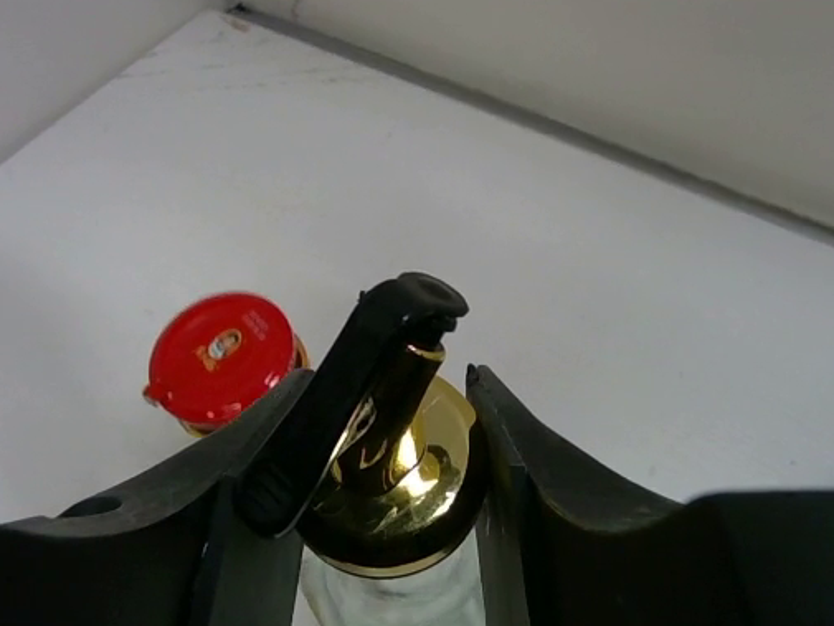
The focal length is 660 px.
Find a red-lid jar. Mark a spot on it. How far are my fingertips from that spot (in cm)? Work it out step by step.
Where the fingertips would meet: pixel (393, 381), depth ≈ 14.9 cm
Red-lid jar: pixel (232, 346), depth ≈ 28.3 cm
Forward = object depth - fingertip depth = 28.3 - 14.9 = 13.4 cm
Right of the fingertips ≈ -7.5 cm
Down from the fingertips ≈ 0.2 cm
Straight-line distance = sqrt(forward^2 + right^2 + down^2) = sqrt(13.4^2 + (-7.5)^2 + 0.2^2) = 15.4 cm
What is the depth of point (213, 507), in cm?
7.6
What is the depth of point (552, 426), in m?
0.390
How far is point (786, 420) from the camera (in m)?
0.378
